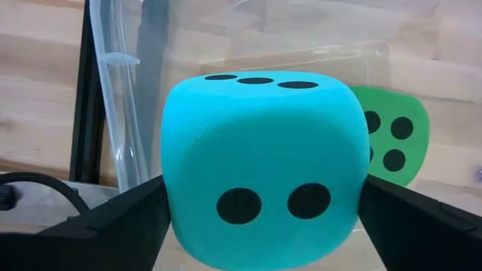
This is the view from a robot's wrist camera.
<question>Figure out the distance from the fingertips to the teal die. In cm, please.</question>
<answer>3.1</answer>
